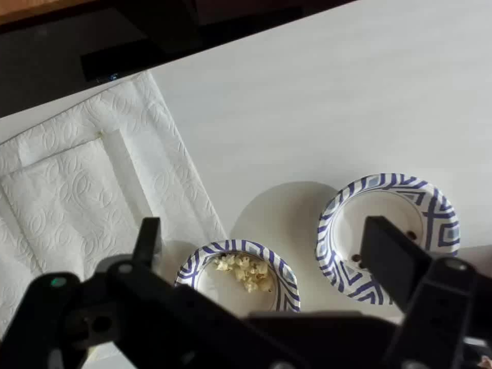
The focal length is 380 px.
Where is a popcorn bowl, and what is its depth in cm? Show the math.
Pixel: (216, 283)
Edge pixels: (193, 252), (299, 305)
Span in the image = sqrt((299 - 193)^2 + (305 - 252)^2) = 119 px
Real span ≈ 13.7 cm
Distance = focal length * real span / span in the image = 380 * 13.7 / 119 = 43.7 cm
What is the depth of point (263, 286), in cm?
46.8
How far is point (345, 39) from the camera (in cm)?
41.3
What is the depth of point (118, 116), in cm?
45.7
